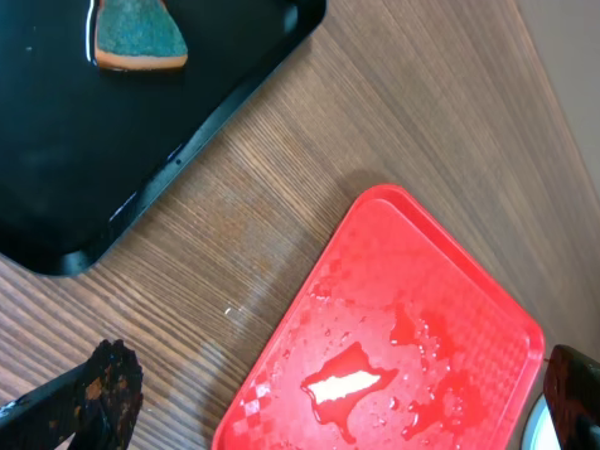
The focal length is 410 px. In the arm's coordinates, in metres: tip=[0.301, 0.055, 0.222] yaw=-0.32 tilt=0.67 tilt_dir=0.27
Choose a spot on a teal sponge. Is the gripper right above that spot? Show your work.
Teal sponge: pixel (138, 33)
Going straight down, the gripper lands at: (159, 240)
Error right in the picture ≈ -0.014 m
Error up in the picture ≈ 0.130 m
Picture right, in the arm's axes = (cos(yaw), sin(yaw)) = (cos(-0.32), sin(-0.32)) = (0.949, -0.315)
Picture up, in the arm's axes = (-sin(yaw), cos(yaw)) = (0.315, 0.949)
Move = error right × picture right + error up × picture up = -0.014 × (0.949, -0.315) + 0.130 × (0.315, 0.949) = (0.028, 0.128) m
Goal = tip + move = (0.301, 0.055) + (0.028, 0.128) = (0.329, 0.183) m
Length of the move = √(0.028² + 0.128²) = 0.131 m
Lined up (within 0.02 m)? 0.131 ≥ 0.02, so no
